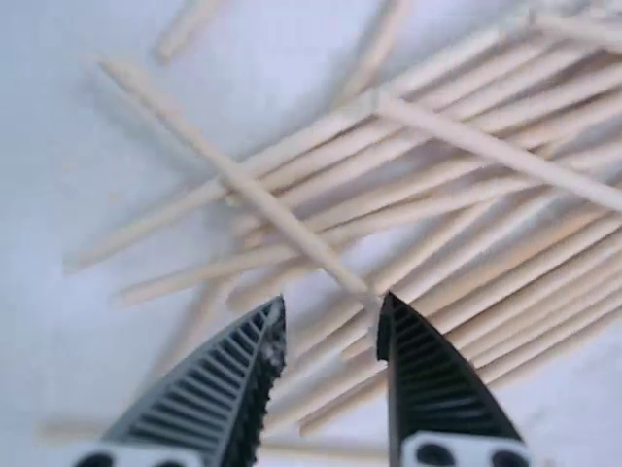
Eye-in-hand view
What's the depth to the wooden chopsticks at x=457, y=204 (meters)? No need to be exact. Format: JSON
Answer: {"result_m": 0.13}
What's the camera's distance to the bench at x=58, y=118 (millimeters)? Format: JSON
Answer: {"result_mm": 121}
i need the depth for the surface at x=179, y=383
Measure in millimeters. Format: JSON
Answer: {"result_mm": 97}
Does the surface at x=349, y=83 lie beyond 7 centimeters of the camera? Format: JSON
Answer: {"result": true}
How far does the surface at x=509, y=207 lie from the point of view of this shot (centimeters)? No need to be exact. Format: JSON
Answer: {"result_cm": 14}
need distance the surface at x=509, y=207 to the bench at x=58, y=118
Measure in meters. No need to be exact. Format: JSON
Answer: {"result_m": 0.13}
